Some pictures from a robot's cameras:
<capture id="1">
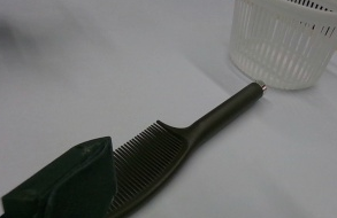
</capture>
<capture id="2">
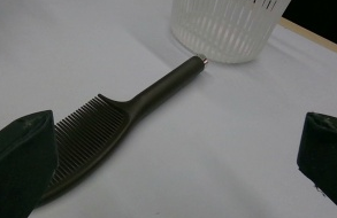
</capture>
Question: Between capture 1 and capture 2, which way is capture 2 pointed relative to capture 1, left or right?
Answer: right

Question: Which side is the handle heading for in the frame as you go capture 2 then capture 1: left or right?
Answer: right

